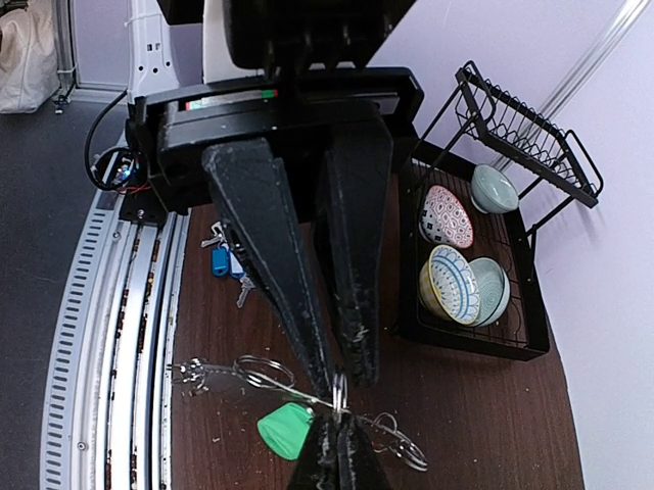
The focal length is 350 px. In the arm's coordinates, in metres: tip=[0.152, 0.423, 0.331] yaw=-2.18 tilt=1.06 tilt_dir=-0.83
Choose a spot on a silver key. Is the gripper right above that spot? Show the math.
Silver key: pixel (243, 291)
Going straight down, the gripper lands at: (236, 443)
Gap right in the image ≈ -0.007 m (measured in the arm's xy plane; from this camera angle, the point appears right of the landing spot)
Gap up in the image ≈ 0.192 m
Image right, in the arm's axes = (cos(yaw), sin(yaw)) = (cos(-2.18), sin(-2.18)) = (-0.572, -0.820)
Image up, in the arm's axes = (-sin(yaw), cos(yaw)) = (0.820, -0.572)
Move = gap right × image right + gap up × image up = -0.007 × (-0.572, -0.820) + 0.192 × (0.820, -0.572) = (0.161, -0.104) m
Goal = tip + move = (0.152, 0.423) + (0.161, -0.104) = (0.313, 0.319) m
Length of the move = √(0.161² + (-0.104)²) = 0.192 m
Lined up (within 0.02 m)? 0.192 ≥ 0.02, so no
